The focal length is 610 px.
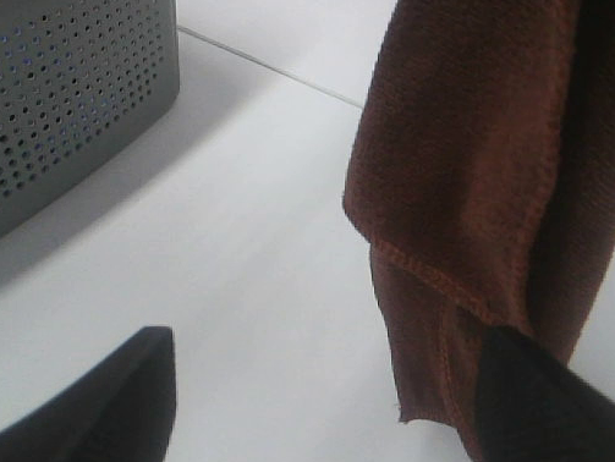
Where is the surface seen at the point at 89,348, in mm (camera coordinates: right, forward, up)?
(-133, 385, -72)

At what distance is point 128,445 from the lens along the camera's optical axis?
96 millimetres

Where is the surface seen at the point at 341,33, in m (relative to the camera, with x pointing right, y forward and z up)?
(0.037, 0.654, 0.213)

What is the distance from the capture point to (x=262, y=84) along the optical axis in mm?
585

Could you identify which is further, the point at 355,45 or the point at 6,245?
the point at 355,45

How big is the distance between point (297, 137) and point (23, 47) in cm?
23.0

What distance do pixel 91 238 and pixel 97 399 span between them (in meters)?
0.38

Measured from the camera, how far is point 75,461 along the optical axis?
0.252 feet

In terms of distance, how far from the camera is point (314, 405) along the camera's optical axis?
366mm

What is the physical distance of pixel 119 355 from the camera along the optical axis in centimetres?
10.4

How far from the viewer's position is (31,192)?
0.44m

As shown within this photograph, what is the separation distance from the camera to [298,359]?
0.39m

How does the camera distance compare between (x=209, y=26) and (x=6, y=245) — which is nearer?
(x=6, y=245)

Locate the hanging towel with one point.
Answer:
(497, 136)

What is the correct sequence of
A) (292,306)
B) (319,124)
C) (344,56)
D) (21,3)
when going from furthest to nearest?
(344,56)
(319,124)
(292,306)
(21,3)

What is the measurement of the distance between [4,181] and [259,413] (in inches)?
9.00

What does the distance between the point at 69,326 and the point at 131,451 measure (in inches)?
12.70

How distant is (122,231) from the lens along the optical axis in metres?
0.45
